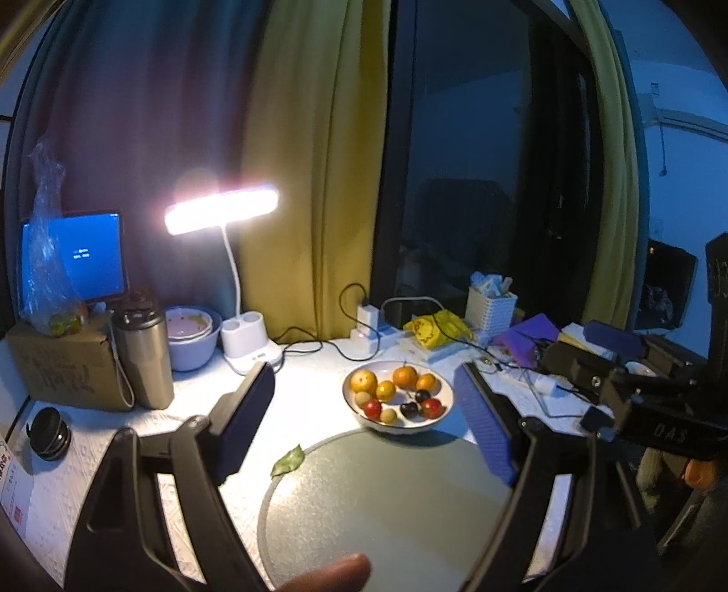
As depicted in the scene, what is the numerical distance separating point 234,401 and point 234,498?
26.0 cm

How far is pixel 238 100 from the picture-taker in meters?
0.382

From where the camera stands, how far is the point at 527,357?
0.508m

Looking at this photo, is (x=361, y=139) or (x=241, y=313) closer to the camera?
(x=361, y=139)

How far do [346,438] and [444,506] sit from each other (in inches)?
6.45

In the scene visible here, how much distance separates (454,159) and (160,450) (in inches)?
32.39

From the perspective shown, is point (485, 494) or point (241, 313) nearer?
point (485, 494)

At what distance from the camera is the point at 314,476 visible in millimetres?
280

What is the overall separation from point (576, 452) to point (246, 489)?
0.327 m

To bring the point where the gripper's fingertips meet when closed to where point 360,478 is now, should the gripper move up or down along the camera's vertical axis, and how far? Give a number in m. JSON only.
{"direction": "down", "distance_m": 0.189}

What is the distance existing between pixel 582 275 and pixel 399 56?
39.19 inches

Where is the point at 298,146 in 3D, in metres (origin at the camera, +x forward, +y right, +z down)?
(0.403, -0.104, -0.242)

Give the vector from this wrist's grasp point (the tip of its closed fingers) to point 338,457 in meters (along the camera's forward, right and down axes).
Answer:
(0.184, -0.030, 0.176)

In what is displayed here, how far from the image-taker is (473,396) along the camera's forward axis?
0.094 m

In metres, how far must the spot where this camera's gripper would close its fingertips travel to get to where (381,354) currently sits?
0.456

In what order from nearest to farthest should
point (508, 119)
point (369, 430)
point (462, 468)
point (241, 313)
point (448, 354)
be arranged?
point (462, 468) → point (369, 430) → point (241, 313) → point (448, 354) → point (508, 119)

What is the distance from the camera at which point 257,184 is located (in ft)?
1.385

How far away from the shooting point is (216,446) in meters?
0.067

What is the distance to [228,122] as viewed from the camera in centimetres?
39.3

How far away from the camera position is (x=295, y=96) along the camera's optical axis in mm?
358

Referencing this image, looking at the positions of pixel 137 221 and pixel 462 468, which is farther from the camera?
pixel 137 221

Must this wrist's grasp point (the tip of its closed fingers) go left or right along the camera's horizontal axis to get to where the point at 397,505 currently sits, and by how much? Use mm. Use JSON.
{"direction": "right", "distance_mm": 40}

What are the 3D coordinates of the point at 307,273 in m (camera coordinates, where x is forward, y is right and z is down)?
(0.525, -0.104, -0.040)

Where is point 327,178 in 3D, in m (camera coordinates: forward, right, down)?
(0.472, -0.062, -0.209)

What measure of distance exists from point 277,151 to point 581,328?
2.263 feet

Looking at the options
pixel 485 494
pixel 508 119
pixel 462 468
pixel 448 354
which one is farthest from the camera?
pixel 508 119

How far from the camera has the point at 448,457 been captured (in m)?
0.317
